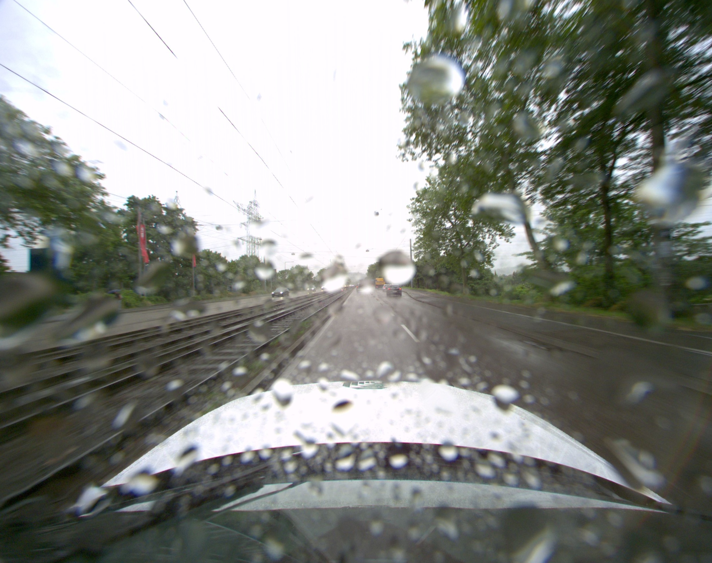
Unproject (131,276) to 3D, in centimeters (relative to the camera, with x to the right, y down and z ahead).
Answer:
(-2681, -33, 3106)

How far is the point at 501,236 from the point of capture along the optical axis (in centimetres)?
2251

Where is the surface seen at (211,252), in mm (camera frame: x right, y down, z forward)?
(-27956, -4984, 49702)

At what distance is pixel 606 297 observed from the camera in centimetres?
1653

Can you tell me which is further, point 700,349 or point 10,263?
point 10,263

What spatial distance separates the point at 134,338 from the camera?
907 centimetres

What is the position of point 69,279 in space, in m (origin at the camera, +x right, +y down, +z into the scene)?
(-31.36, 0.02, 28.70)

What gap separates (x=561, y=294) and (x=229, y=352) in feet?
72.4

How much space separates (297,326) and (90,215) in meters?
17.8

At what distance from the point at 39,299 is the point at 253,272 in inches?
2040

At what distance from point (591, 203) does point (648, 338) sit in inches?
703

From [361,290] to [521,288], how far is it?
2962cm

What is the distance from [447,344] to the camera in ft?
22.5

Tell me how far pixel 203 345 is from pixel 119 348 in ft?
8.12

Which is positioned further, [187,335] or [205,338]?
[187,335]

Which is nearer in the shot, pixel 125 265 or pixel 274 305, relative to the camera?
pixel 274 305

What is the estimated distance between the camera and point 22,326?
1414 cm

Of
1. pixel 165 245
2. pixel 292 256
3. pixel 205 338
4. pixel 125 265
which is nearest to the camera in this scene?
pixel 205 338

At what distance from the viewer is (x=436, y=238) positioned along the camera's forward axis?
2205 centimetres

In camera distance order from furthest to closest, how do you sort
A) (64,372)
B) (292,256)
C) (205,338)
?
1. (292,256)
2. (205,338)
3. (64,372)

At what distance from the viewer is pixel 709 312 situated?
11.2 m

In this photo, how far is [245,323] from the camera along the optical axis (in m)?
12.9

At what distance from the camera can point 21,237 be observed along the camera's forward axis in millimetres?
19692
